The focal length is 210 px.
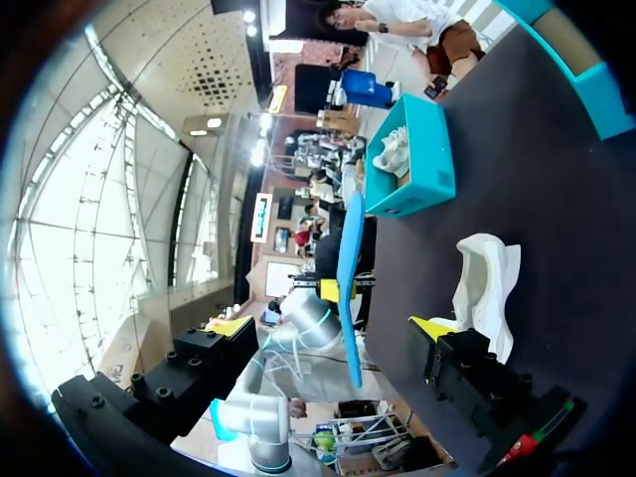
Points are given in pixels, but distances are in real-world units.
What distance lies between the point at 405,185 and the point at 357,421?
2392mm

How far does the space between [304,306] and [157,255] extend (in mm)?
6091

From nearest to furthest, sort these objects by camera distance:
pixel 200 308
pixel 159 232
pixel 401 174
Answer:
1. pixel 401 174
2. pixel 159 232
3. pixel 200 308

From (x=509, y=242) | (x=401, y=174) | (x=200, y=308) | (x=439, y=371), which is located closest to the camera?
(x=439, y=371)

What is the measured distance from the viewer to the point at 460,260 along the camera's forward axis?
1.405 feet

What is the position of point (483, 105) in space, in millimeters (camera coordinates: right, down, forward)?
(356, -326, 311)

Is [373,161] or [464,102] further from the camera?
[373,161]

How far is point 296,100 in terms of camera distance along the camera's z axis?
18.258 ft

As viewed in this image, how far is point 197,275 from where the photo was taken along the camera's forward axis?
6.02 metres

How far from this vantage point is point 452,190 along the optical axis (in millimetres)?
453

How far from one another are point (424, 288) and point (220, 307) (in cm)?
798.3

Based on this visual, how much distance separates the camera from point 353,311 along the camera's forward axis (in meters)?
1.53

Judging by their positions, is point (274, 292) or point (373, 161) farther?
point (274, 292)

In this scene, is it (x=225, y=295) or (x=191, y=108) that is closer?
(x=191, y=108)

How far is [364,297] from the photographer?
157.5 cm

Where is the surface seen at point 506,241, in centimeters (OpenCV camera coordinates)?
(32.8, -0.5, 29.3)

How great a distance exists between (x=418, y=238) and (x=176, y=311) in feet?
21.98

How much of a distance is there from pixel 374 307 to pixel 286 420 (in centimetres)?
70.0

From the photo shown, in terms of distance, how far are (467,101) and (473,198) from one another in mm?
269

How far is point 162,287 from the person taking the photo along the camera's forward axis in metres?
4.37

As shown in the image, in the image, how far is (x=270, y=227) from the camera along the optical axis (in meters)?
7.38

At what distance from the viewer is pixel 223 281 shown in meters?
7.22

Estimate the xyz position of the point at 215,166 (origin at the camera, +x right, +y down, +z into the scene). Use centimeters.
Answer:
(-394.8, -263.9, 593.5)
